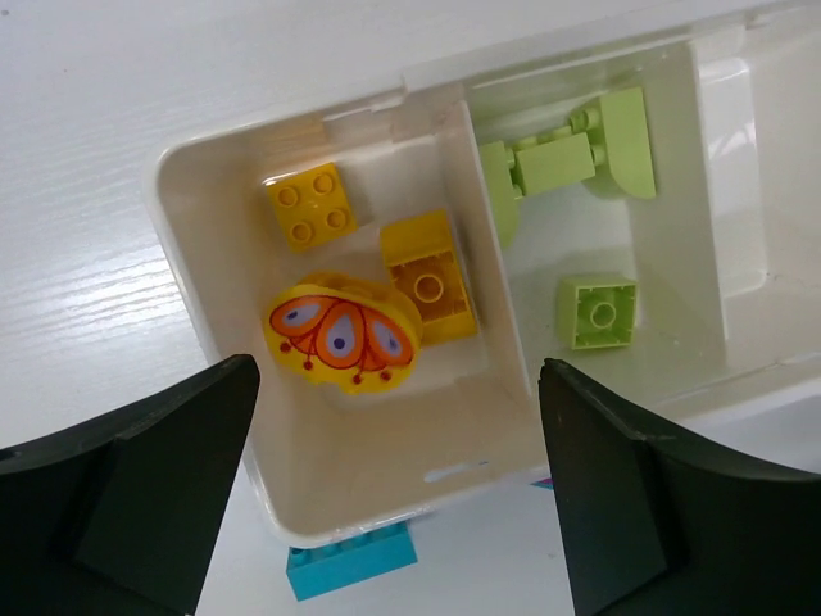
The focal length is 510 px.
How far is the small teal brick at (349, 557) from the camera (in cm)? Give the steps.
Physical size ≈ 6.4 cm
Edge pixels: (288, 577), (411, 538)
Size in pixels = √((411 - 288)² + (577 - 538)²) = 129 px
Depth = focal length · physical size / size in pixels = 510 · 6.4 / 129 = 25.3 cm
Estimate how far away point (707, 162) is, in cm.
19.0
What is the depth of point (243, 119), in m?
0.14
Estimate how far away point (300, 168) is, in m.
0.23
